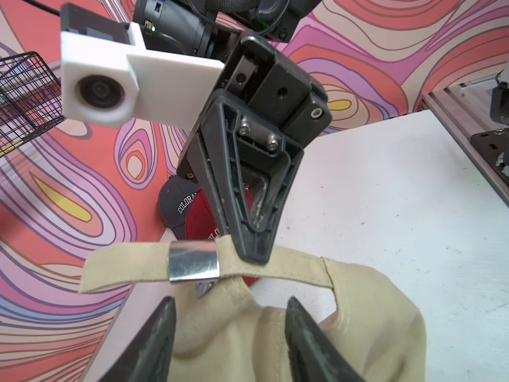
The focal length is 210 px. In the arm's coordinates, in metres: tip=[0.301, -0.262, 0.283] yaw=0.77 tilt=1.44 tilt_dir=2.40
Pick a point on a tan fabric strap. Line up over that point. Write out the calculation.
Tan fabric strap: at (125, 265)
Where the gripper would land: (227, 308)
Error right in the image ≈ -0.029 m
Error up in the image ≈ 0.006 m
Image right, in the arm's axes = (cos(yaw), sin(yaw)) = (cos(0.77), sin(0.77)) = (0.718, 0.696)
Image up, in the arm's axes = (-sin(yaw), cos(yaw)) = (-0.696, 0.718)
Move = error right · image right + error up · image up = -0.029 · (0.718, 0.696) + 0.006 · (-0.696, 0.718) = (-0.025, -0.016) m
Goal = tip + move = (0.301, -0.262) + (-0.025, -0.016) = (0.276, -0.278) m
Length of the move = √((-0.025)² + (-0.016)²) = 0.030 m
Lined up before moving (within 0.02 m)? 0.030 ≥ 0.02, so no
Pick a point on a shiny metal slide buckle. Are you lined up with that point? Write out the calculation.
Shiny metal slide buckle: at (193, 265)
Where the gripper would land: (227, 308)
Error right in the image ≈ -0.005 m
Error up in the image ≈ 0.008 m
Image right, in the arm's axes = (cos(yaw), sin(yaw)) = (cos(0.77), sin(0.77)) = (0.718, 0.696)
Image up, in the arm's axes = (-sin(yaw), cos(yaw)) = (-0.696, 0.718)
Move = error right · image right + error up · image up = -0.005 · (0.718, 0.696) + 0.008 · (-0.696, 0.718) = (-0.009, 0.002) m
Goal = tip + move = (0.301, -0.262) + (-0.009, 0.002) = (0.292, -0.260) m
Length of the move = √((-0.009)² + 0.002²) = 0.009 m
Lined up (within 0.02 m)? 0.009 < 0.02, so yes
